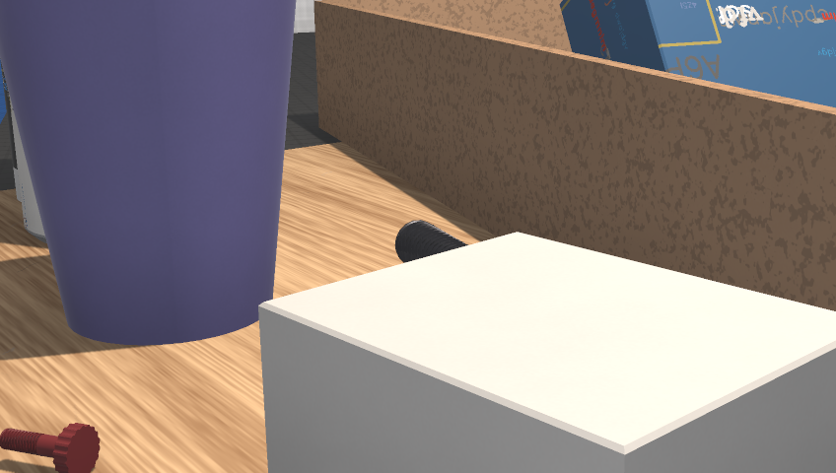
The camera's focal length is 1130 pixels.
Operator: What's the distance to the bolt at <64, 448> from the camera position?
Robot: Approximately 24.4 cm
Operator: Find the distance between the surface at <168, 79> and the camera.
Robot: Approximately 30.0 cm
Operator: What depth would a depth sensor at the camera report for the surface at <699, 57>?
Robot: Approximately 39.4 cm
Operator: Given 48 cm, is the surface at <288, 147> nearer the camera than that? Return a boolean.
Robot: False
Operator: Camera distance of the surface at <661, 282>?
Robot: Approximately 22.7 cm
